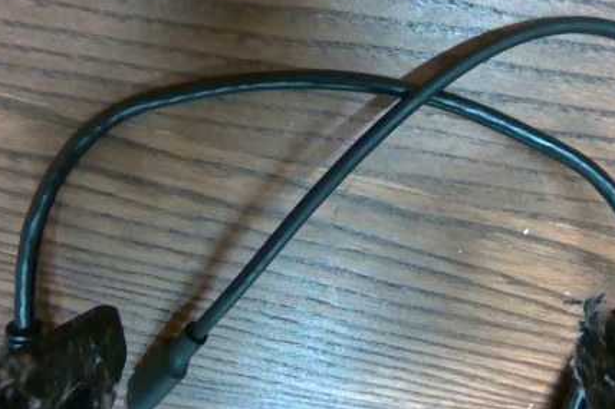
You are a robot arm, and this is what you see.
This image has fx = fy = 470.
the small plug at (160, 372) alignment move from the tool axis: 0.050 m to the left, 0.029 m down.
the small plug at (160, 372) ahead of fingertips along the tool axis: 0.014 m.
